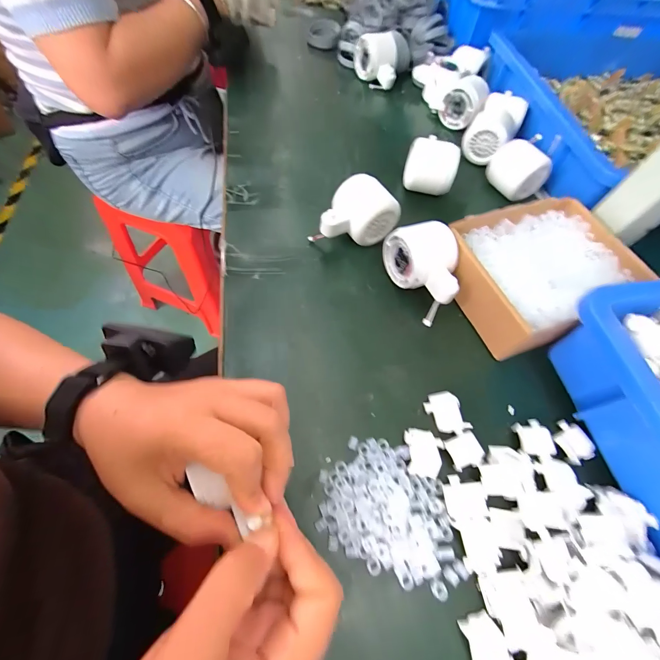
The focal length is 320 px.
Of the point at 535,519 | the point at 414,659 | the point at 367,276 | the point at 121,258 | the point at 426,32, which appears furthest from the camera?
the point at 121,258

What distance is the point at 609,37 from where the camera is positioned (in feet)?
1.841

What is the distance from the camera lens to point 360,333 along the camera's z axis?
31.3 centimetres

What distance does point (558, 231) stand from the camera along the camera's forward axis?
0.344 metres

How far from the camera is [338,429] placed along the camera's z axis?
0.260 meters

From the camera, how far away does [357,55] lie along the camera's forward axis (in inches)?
21.03

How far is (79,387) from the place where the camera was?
20.8 centimetres

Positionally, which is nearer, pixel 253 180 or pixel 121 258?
pixel 253 180

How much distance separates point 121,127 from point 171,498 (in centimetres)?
64.2

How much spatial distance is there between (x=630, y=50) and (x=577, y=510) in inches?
32.73

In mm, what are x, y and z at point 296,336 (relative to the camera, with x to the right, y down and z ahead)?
(-32, 6, 296)

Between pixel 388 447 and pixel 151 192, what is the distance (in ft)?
2.126

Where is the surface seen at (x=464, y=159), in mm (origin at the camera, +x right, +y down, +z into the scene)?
(196, -248, 462)

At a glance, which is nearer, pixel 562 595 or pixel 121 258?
pixel 562 595

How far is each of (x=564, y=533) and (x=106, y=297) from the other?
1.583 m

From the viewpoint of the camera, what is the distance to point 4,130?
1.315m

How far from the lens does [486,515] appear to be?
22.9cm

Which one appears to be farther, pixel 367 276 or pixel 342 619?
pixel 367 276

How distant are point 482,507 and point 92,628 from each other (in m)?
0.315

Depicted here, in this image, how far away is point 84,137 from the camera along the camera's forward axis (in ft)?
1.802

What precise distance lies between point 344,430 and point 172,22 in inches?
23.64

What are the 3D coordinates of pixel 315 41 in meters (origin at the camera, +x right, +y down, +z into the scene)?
(-0.027, -0.551, 0.607)

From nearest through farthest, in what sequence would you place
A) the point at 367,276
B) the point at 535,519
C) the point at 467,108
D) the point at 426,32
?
the point at 535,519 < the point at 367,276 < the point at 467,108 < the point at 426,32
